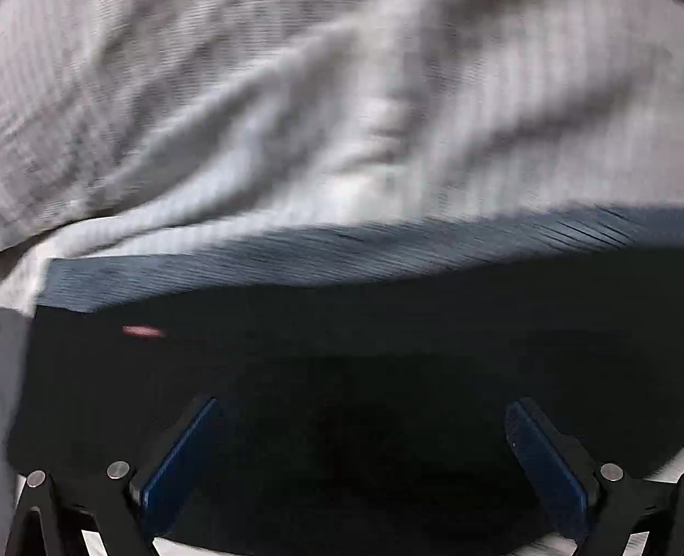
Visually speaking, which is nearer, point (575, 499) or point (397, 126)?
point (575, 499)

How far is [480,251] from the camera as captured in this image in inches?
6.84

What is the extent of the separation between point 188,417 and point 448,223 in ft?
0.497

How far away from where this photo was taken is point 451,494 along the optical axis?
0.133 m

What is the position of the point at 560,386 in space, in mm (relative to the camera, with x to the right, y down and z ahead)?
(113, 55, 142)

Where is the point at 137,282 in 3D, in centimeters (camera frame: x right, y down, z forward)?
(-14.2, 0.1, 20.3)

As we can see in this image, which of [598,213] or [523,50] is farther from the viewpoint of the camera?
[598,213]

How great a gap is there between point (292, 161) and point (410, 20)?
0.090 metres

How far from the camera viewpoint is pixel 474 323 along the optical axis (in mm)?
163

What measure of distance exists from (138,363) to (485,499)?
8.49 inches

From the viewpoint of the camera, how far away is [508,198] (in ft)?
0.537

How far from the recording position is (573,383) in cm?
14.0

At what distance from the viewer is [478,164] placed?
155 mm

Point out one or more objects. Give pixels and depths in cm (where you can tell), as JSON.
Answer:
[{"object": "dark pants", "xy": [360, 354], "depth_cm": 16.7}, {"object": "striped bedsheet", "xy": [305, 91], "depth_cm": 13.9}, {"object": "lighter blue-grey ribbed band", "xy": [360, 250]}]

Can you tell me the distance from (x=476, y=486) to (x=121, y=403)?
21.5cm

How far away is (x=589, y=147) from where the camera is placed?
13.9 cm

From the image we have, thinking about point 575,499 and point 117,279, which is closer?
point 575,499

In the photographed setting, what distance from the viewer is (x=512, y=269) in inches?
6.64
